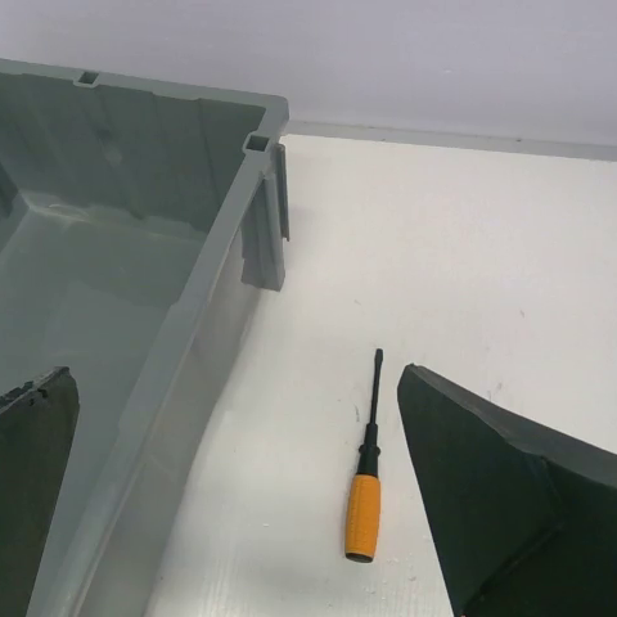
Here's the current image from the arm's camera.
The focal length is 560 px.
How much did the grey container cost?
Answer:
Can't tell from the photo
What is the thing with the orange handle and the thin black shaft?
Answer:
It is a screwdriver.
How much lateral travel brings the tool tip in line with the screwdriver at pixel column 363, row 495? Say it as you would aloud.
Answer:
Right eight centimetres.
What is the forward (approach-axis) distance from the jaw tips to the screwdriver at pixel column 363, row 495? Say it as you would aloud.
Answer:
Six centimetres.
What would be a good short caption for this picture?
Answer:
Workspace seen from a robot gripper
